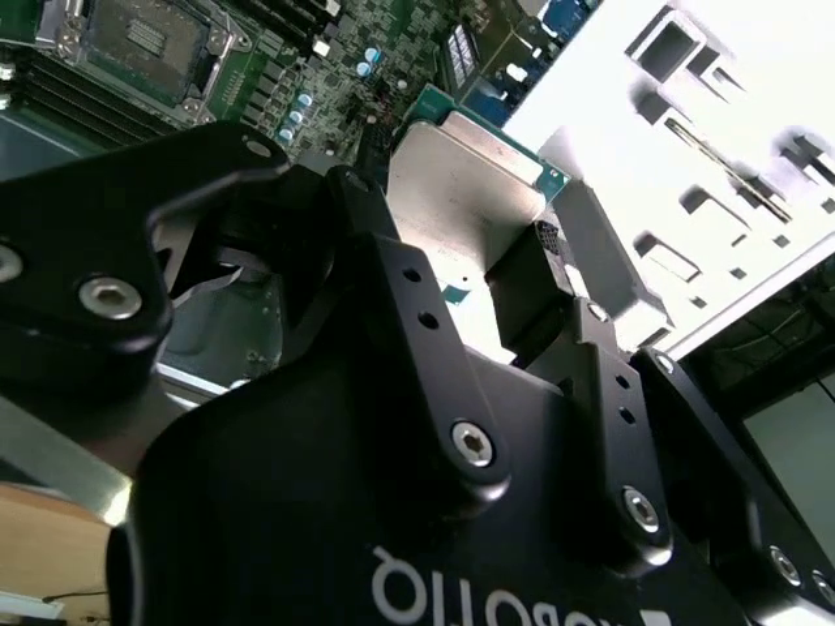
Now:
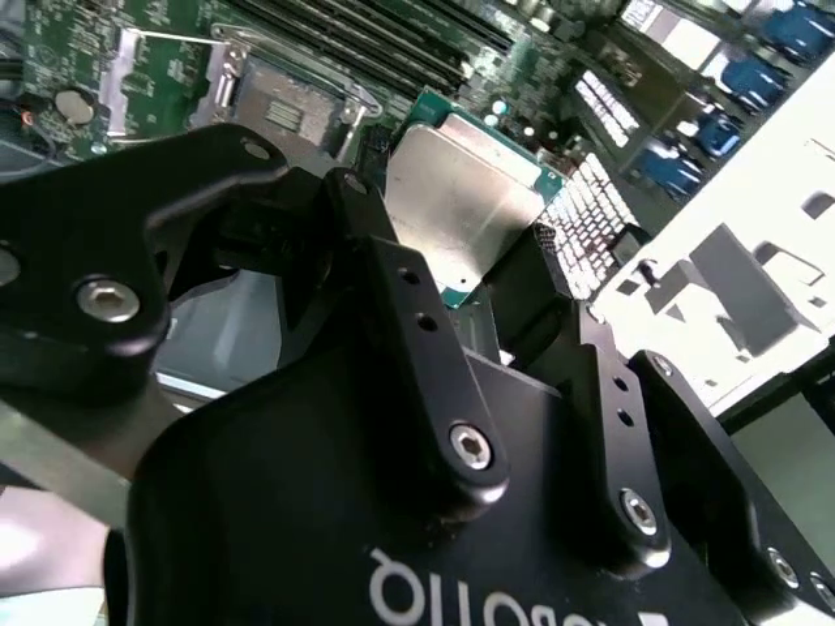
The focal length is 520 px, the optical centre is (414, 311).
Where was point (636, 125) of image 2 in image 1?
[474, 68]
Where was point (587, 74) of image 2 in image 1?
[458, 28]
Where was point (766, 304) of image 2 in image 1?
[617, 279]
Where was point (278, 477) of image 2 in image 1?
on the gripper
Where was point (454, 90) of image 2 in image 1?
[322, 29]
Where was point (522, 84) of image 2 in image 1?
[398, 34]
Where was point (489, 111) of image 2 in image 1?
[362, 58]
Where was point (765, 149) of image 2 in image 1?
[564, 84]
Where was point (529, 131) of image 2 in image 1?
[403, 84]
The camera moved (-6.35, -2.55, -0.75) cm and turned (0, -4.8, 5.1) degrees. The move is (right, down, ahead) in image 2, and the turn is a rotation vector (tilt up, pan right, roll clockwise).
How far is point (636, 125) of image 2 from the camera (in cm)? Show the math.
Match in image 1: (474, 68)
Lens distortion: small
Corrected for the turn = (474, 68) rotated by (0, 4.8, -5.1) degrees = (496, 59)
Disparity in x = 496 - 636 = -140 px
Pixels from centre = 496 - 414 = 82 px
Depth = (focal length * move right - pixels from centre * move ahead) / disparity = (520 * (-6.35) - 82 * (-0.75)) / (-140) = (-3302 - (-61.5)) / (-140) = -3240.5 / (-140) = 23.1 cm
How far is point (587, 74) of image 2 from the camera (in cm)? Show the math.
Match in image 1: (458, 28)
Lens distortion: small
Corrected for the turn = (458, 28) rotated by (0, 4.8, -5.1) degrees = (477, 21)
Disparity in x = 477 - 587 = -110 px
Pixels from centre = 477 - 414 = 63 px
Depth = (focal length * move right - pixels from centre * move ahead) / disparity = (520 * (-6.35) - 63 * (-0.75)) / (-110) = (-3302 - (-47.25)) / (-110) = -3254.75 / (-110) = 29.6 cm
